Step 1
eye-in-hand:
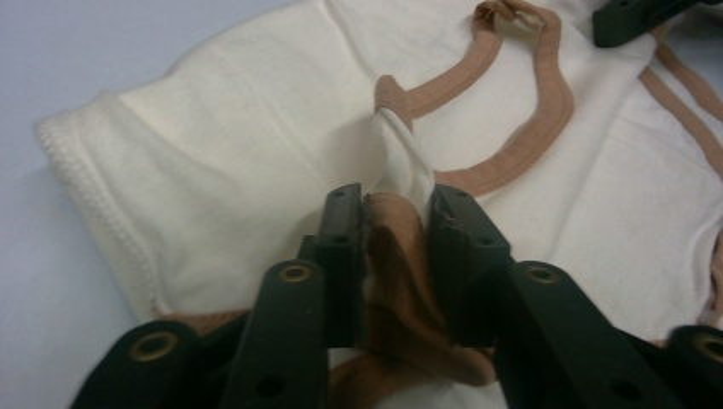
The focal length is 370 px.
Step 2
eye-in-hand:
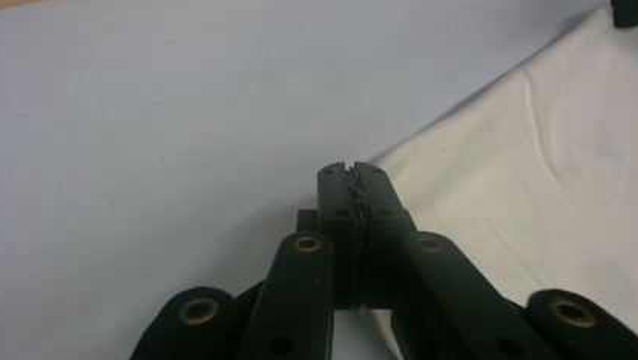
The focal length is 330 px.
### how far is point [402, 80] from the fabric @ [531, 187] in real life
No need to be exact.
8 cm

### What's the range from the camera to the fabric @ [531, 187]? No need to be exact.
16 cm

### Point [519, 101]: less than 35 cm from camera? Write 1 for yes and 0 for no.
1

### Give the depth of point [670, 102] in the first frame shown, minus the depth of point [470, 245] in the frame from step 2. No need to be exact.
5 cm

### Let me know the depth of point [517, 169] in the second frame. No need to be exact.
16 cm

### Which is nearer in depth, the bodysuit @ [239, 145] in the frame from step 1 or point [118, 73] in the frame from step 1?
the bodysuit @ [239, 145] in the frame from step 1

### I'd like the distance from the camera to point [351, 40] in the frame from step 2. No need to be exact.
20 cm

